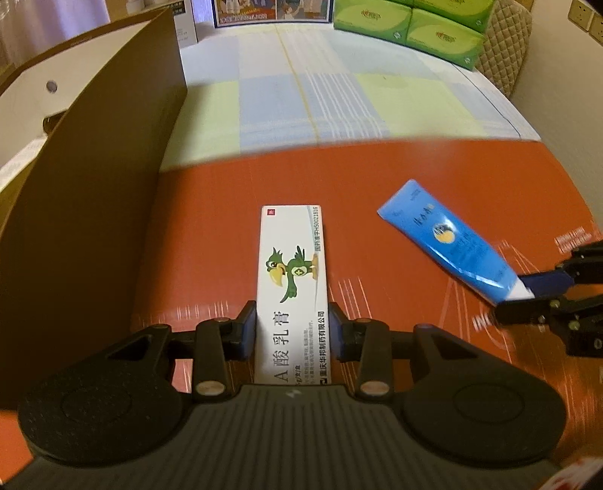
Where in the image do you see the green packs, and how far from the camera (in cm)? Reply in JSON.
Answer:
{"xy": [407, 19], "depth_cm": 33.4}

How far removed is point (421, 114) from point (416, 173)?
4.04 inches

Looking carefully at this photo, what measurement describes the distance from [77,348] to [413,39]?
1.878 feet

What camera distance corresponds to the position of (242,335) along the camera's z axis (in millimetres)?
105

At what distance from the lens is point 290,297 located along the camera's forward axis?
0.14 meters

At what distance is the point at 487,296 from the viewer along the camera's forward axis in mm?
163

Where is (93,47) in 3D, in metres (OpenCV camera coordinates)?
(-0.232, -0.222, 0.203)

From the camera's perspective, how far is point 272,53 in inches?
13.55

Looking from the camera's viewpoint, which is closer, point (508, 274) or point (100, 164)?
point (100, 164)

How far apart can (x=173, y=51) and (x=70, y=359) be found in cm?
28.9

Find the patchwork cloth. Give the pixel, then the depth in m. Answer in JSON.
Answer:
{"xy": [339, 94], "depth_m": 0.290}

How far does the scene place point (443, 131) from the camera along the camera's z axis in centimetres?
26.8

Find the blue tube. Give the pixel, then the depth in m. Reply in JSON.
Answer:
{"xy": [448, 241], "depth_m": 0.187}

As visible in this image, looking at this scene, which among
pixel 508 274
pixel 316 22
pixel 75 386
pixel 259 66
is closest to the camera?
pixel 75 386

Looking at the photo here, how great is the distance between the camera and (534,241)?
0.658ft

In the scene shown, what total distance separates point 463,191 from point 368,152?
0.323 feet

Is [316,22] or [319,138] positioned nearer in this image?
[319,138]

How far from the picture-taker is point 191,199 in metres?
0.22

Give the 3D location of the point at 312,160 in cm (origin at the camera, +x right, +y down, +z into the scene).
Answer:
(1.7, -6.8, 23.8)

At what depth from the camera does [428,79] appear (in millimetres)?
327
